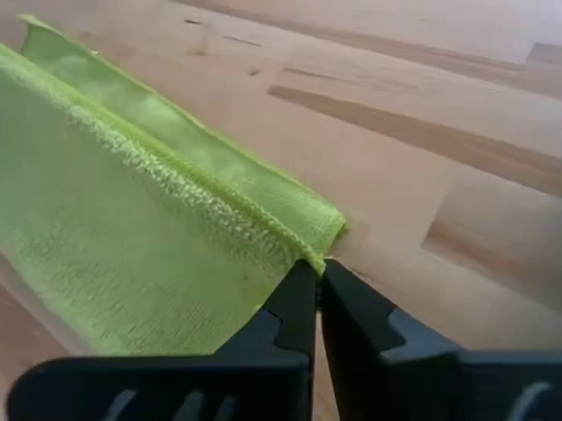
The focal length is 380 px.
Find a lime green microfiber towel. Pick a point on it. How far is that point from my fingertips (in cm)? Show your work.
Where the fingertips would meet: at (320, 276), depth ≈ 10.9 cm
Lime green microfiber towel: at (153, 229), depth ≈ 20.2 cm
Ahead = object depth - fingertip depth = 20.2 - 10.9 = 9.3 cm
Right of the fingertips ≈ -8.0 cm
Down from the fingertips ≈ -0.9 cm
Total distance = √(ahead² + right² + down²) = √(9.3² + (-8.0)² + (-0.9)²) = 12.3 cm
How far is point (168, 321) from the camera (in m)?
0.19
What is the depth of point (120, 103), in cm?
25.0
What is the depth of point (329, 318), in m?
0.09
